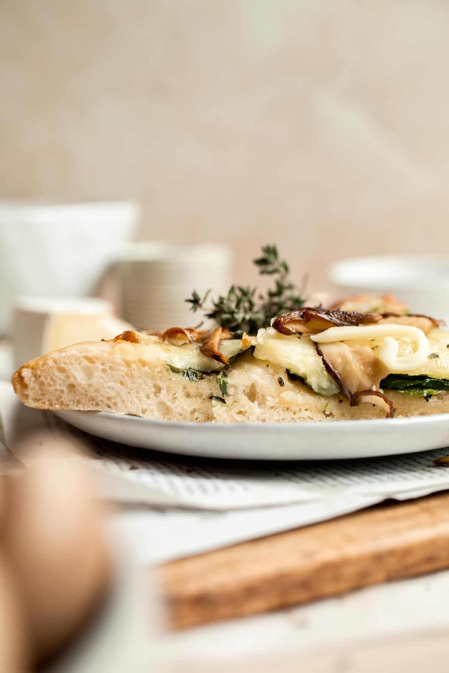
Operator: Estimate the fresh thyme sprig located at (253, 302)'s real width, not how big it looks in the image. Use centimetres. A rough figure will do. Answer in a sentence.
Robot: To fit around the fresh thyme sprig located at (253, 302), the fingers should spread 4 cm.
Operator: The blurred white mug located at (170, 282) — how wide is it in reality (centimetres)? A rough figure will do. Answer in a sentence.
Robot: The blurred white mug located at (170, 282) measures 7 cm across.
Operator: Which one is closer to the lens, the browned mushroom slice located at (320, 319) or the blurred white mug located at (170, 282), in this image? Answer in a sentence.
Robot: From the camera's viewpoint, the closer of the browned mushroom slice located at (320, 319) and the blurred white mug located at (170, 282) is the browned mushroom slice.
